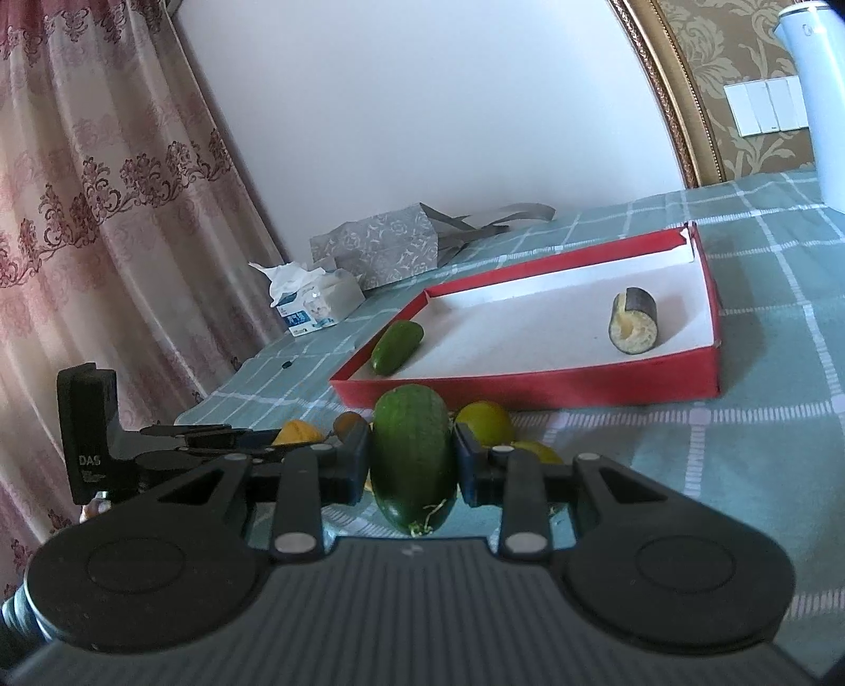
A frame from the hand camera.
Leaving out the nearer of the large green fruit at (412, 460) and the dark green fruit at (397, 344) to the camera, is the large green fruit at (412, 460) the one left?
no

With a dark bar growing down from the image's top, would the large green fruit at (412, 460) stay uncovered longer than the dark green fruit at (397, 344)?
yes

